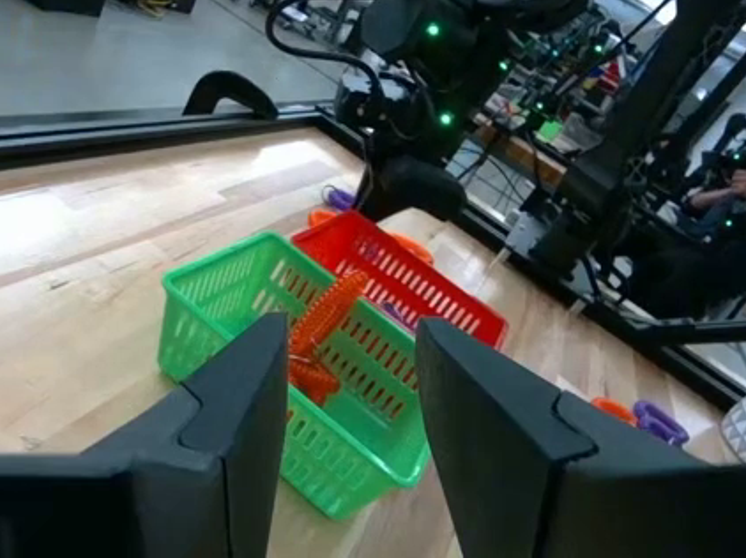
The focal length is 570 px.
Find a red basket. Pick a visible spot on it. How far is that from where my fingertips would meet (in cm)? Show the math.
Where the fingertips would meet: pixel (365, 346), depth ≈ 11.0 cm
Red basket: pixel (349, 246), depth ≈ 46.4 cm
Ahead = object depth − fingertip depth = 46.4 − 11.0 = 35.4 cm
Right of the fingertips ≈ 2.0 cm
Down from the fingertips ≈ -1.9 cm
Distance = √(ahead² + right² + down²) = √(35.4² + 2.0² + (-1.9)²) = 35.5 cm
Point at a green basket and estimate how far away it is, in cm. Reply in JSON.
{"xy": [356, 445], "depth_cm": 24.9}
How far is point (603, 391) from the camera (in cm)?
55.7
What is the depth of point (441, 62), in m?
0.425
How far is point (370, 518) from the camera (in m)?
0.293
